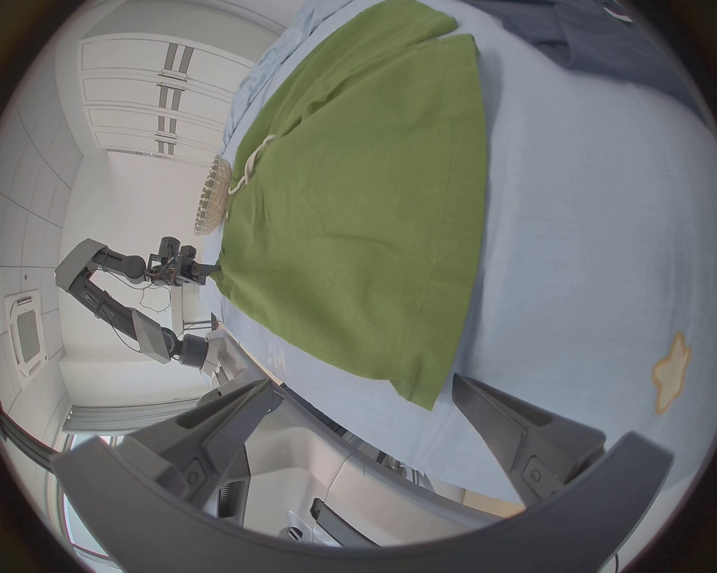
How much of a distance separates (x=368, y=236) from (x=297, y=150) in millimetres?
122

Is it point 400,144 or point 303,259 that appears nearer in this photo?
point 400,144

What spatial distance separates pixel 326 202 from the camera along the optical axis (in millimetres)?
160

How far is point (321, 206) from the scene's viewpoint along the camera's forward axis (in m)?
0.165

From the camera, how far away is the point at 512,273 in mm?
76

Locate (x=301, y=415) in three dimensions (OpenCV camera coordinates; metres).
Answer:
(-0.067, 0.152, 0.200)

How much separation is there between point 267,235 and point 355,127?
0.167 metres

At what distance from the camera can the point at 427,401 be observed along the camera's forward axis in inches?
3.55

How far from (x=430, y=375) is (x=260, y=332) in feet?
0.815

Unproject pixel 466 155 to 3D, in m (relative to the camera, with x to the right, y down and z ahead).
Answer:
(0.061, -0.074, 0.086)

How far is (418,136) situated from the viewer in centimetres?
10.1

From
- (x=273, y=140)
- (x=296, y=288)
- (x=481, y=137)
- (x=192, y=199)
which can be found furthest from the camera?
(x=192, y=199)

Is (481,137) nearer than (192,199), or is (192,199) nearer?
(481,137)

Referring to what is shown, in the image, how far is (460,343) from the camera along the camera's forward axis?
9.1 cm

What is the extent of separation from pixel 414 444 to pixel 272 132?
0.424m

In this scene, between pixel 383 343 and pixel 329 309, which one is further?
pixel 329 309

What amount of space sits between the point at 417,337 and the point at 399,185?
0.305 feet

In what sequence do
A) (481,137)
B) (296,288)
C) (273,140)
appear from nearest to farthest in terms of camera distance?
(481,137)
(296,288)
(273,140)

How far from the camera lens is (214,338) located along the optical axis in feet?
1.367

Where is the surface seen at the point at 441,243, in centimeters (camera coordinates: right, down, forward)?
(4.4, -2.3, 9.6)

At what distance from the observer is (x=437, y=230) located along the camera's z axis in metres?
0.098

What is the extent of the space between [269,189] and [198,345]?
42.6 cm

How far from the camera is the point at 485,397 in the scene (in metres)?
0.061
